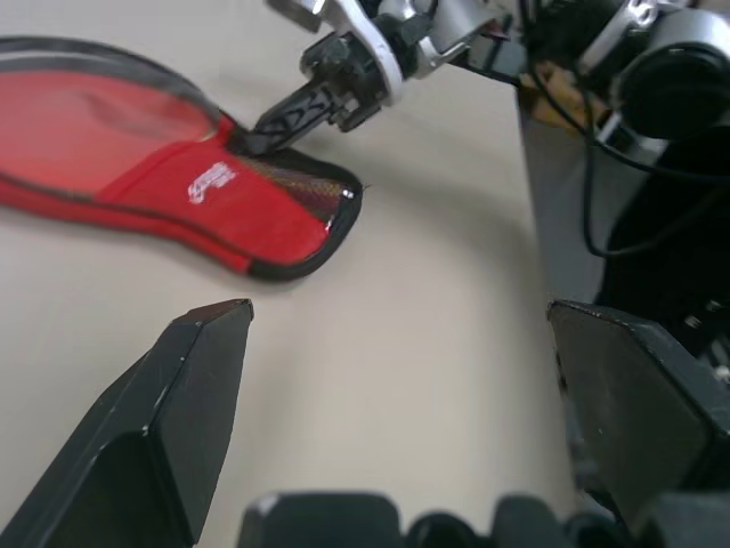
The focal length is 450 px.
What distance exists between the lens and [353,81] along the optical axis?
285 mm

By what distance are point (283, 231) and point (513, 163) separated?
30.7 centimetres

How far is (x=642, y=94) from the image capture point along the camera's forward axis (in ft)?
0.887

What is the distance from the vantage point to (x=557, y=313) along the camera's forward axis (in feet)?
0.332

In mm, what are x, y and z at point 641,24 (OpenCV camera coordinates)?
(175, -160, 272)

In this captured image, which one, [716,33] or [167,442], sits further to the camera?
[716,33]

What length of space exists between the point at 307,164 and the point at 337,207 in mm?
45

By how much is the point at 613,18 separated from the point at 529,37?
0.049 meters

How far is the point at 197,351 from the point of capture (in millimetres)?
71

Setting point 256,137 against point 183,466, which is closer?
point 183,466

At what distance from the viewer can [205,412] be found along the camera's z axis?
7.3cm

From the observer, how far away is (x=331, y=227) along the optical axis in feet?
0.920

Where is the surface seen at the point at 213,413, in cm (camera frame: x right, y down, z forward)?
(-2.6, 2.3, 7.7)

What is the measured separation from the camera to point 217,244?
0.239 meters

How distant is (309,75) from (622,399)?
0.282 meters

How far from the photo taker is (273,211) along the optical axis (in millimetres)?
265

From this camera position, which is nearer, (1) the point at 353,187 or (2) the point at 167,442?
(2) the point at 167,442

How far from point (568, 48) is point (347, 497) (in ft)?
1.071

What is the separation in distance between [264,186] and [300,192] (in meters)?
0.026

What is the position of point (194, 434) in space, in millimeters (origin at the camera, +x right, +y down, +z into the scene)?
(-26, 24, 68)

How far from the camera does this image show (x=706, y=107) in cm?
26.2
